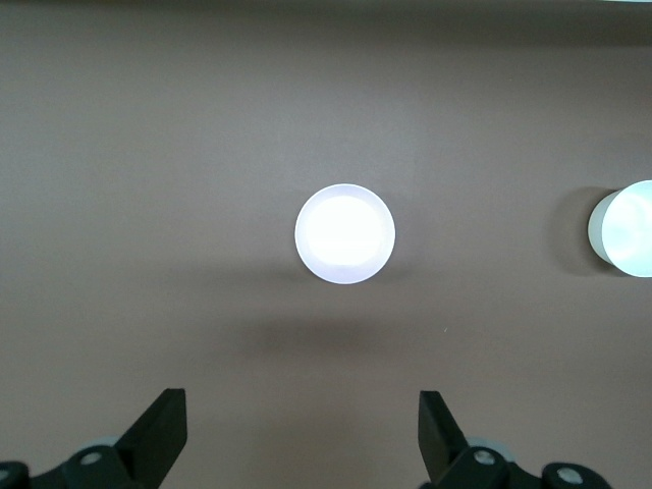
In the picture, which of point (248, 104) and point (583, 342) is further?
point (583, 342)

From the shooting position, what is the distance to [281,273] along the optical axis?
0.52m

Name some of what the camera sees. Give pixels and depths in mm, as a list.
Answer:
- white bowl (627, 228): 496 mm

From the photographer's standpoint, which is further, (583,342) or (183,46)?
(583,342)

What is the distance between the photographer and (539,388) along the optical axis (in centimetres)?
53.8

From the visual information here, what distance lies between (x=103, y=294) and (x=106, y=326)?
0.04 meters

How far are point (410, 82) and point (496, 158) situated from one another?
149 millimetres

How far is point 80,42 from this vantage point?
49.0cm

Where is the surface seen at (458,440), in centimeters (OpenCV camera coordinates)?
(3.8, 5.6, 11.5)

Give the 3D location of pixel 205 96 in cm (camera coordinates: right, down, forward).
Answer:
(-15.7, -19.4, 49.9)

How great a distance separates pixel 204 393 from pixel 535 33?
639 mm

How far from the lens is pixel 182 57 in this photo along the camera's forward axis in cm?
49.4

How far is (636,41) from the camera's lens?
19.63 inches

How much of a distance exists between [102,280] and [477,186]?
1.665 feet

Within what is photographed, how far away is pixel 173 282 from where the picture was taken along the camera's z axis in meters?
0.52

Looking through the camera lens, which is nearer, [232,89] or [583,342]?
[232,89]

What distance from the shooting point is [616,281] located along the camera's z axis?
52.6 cm

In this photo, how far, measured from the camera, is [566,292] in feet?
1.73
